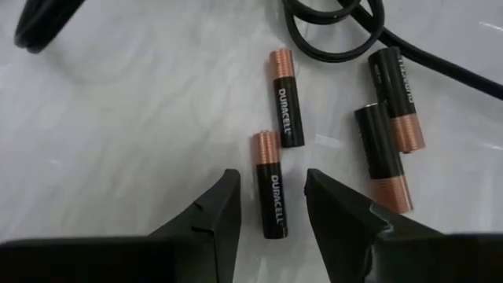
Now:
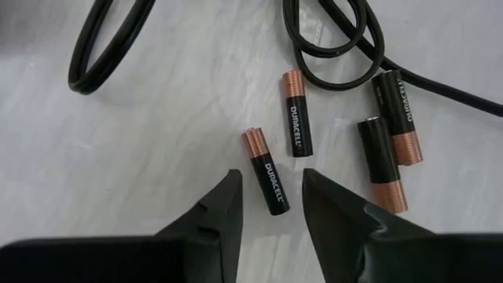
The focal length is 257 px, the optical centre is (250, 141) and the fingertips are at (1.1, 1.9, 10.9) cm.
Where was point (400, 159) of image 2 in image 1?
[400, 146]
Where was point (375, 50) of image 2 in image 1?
[373, 20]
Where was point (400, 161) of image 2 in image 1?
[400, 148]
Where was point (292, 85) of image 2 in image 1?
[281, 64]
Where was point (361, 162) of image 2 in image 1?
[360, 155]
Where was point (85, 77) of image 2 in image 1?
[34, 20]
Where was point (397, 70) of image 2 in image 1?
[396, 46]
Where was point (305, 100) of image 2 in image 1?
[295, 81]
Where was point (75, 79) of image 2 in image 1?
[22, 25]
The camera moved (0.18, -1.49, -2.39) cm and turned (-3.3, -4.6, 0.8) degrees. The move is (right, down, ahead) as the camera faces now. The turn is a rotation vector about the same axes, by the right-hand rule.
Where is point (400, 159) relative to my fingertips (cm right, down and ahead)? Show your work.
In image 1: (400, 146)
Lens distortion: small
With the camera's turn undone = (400, 146) rotated by (3.3, 4.6, -0.8) degrees = (429, 129)
Disparity in y = 129 - 159 = -30 px
Pixels from centre = 129 - 141 = -12 px
Depth = (focal length × move down - pixels from centre × move ahead) / disparity = (257 × (-1.49) - (-12) × (-2.39)) / (-30) = (-382.93 - 28.68) / (-30) = -411.61 / (-30) = 13.7 cm
Right of the camera = (x - centre x) × depth / focal length = (400 - 250) × 13.7 / 257 = 8.0 cm
Down from the camera = (y - centre y) × depth / focal length = (159 - 141) × 13.7 / 257 = 1.0 cm
From the fingertips = (right, down, depth) - fingertips = (8.0, 1.0, 13.7) - (1.1, 1.9, 10.9) = (6.9, -0.9, 2.8) cm
Would the fingertips close on that exact spot? no
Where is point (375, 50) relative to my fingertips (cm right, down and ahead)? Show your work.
In image 1: (373, 20)
Lens distortion: small
With the camera's turn undone = (373, 20) rotated by (3.3, 4.6, -0.8) degrees = (402, -6)
Disparity in y = -6 - 50 = -56 px
Pixels from centre = -6 - 141 = -147 px
Depth = (focal length × move down - pixels from centre × move ahead) / disparity = (257 × (-1.49) - (-147) × (-2.39)) / (-56) = (-382.93 - 351.33) / (-56) = -734.26 / (-56) = 13.1 cm
Right of the camera = (x - centre x) × depth / focal length = (375 - 250) × 13.1 / 257 = 6.4 cm
Down from the camera = (y - centre y) × depth / focal length = (50 - 141) × 13.1 / 257 = -4.6 cm
From the fingertips = (right, down, depth) - fingertips = (6.4, -4.6, 13.1) - (1.1, 1.9, 10.9) = (5.3, -6.5, 2.2) cm
Would the fingertips close on that exact spot? no
